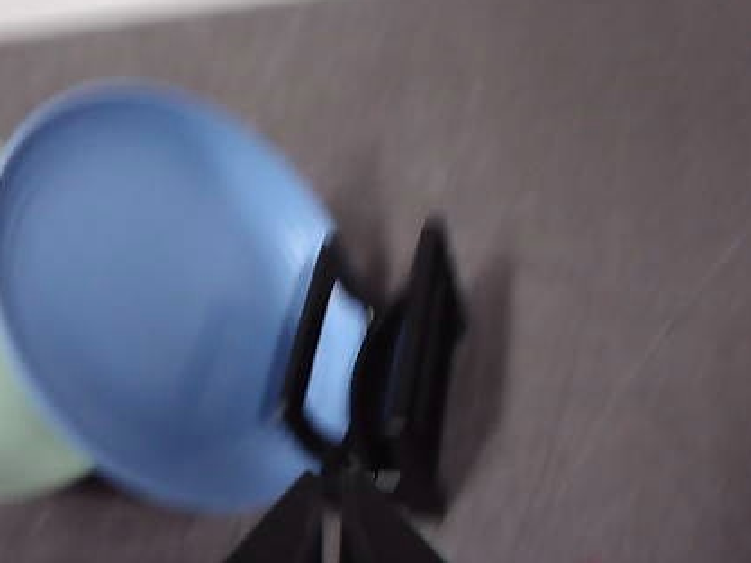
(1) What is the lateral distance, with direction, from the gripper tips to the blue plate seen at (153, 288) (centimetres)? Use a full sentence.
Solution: Taken left-right from the claw, the blue plate seen at (153, 288) is located 8.0 cm left.
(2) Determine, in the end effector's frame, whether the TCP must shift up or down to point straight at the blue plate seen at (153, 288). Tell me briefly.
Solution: It's down.
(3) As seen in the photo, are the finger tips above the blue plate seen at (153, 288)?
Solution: No.
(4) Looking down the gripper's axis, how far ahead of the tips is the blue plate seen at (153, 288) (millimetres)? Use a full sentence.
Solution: Counting only the direction the gripper points, the blue plate seen at (153, 288) is ahead of the jaw tips by 245 mm.
